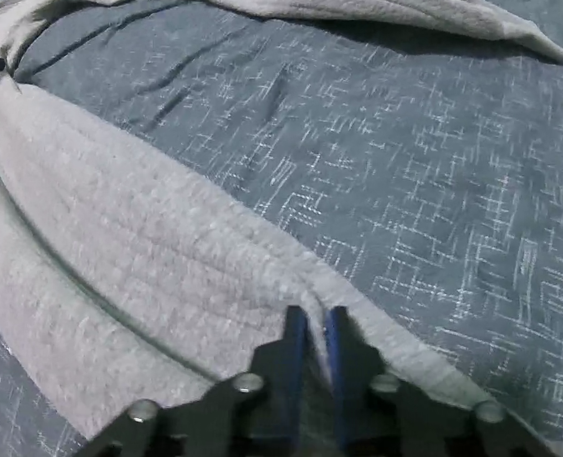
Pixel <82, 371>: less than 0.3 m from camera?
yes
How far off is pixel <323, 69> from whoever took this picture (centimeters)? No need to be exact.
22 cm
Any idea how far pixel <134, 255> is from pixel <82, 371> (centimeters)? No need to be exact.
6 cm
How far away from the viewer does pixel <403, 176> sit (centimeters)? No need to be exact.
17 cm
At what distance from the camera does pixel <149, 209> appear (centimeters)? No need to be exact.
15 cm
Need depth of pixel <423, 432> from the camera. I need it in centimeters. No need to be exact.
6 cm
